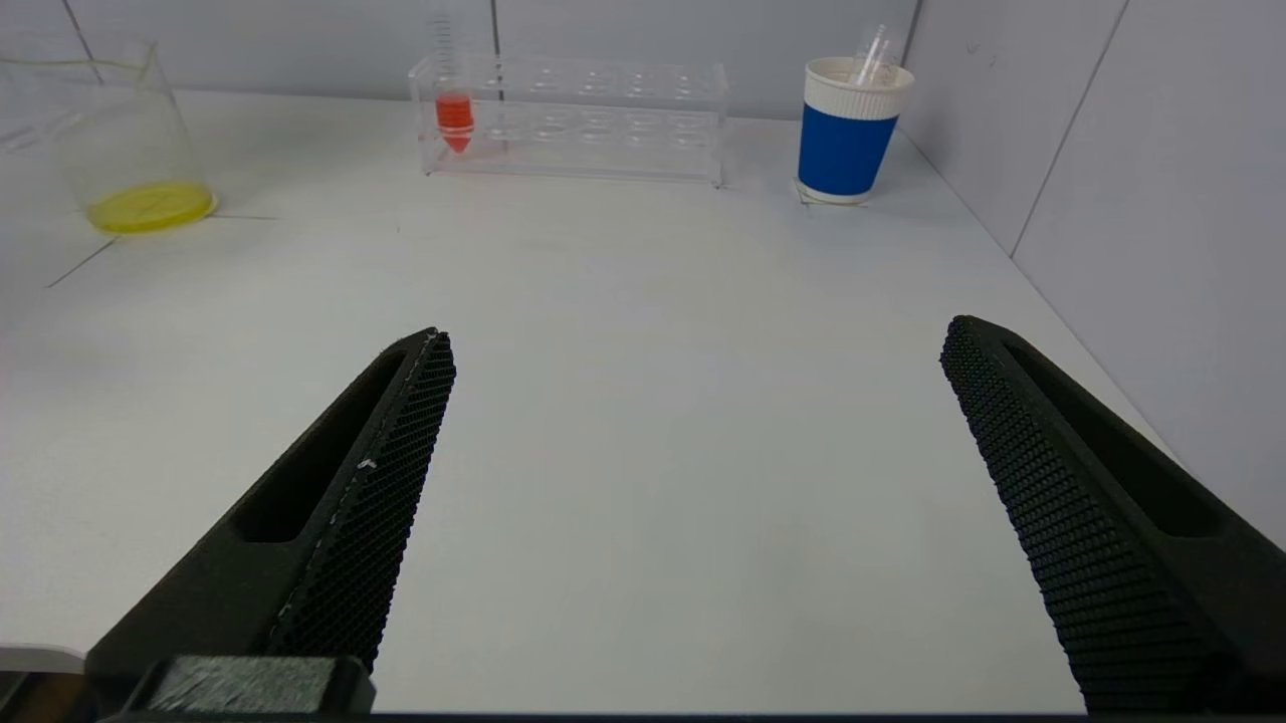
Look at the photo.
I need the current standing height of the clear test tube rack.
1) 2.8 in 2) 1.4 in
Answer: 2)
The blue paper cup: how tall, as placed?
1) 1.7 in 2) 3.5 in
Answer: 2)
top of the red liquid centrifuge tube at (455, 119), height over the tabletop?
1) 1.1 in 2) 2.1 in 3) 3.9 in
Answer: 2)
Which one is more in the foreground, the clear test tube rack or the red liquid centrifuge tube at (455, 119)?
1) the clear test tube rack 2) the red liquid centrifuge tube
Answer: 2)
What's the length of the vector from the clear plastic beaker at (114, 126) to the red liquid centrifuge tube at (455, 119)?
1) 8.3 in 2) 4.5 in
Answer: 1)
